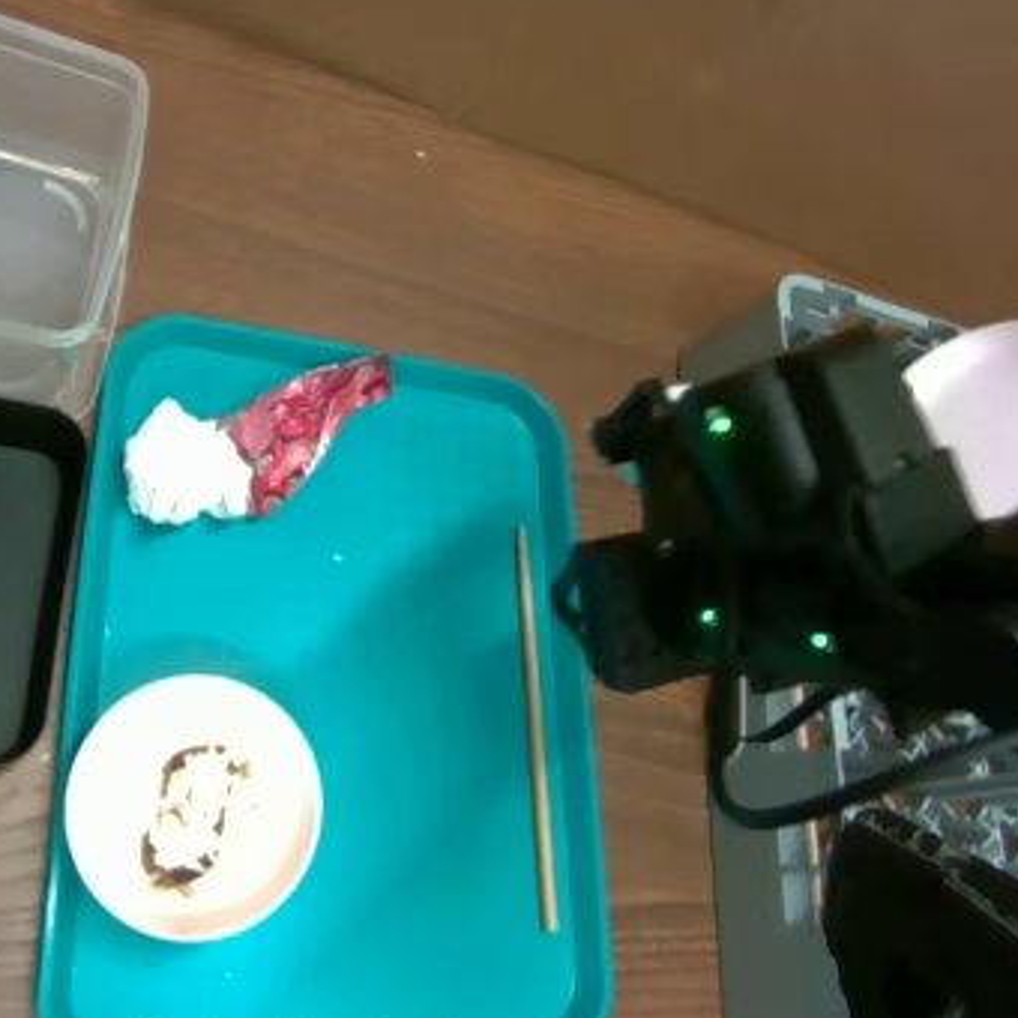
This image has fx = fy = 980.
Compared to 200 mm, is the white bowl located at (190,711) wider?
No
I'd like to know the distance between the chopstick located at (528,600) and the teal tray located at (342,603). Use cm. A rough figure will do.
12
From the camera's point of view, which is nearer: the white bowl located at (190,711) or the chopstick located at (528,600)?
white bowl
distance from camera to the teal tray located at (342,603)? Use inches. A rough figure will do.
22
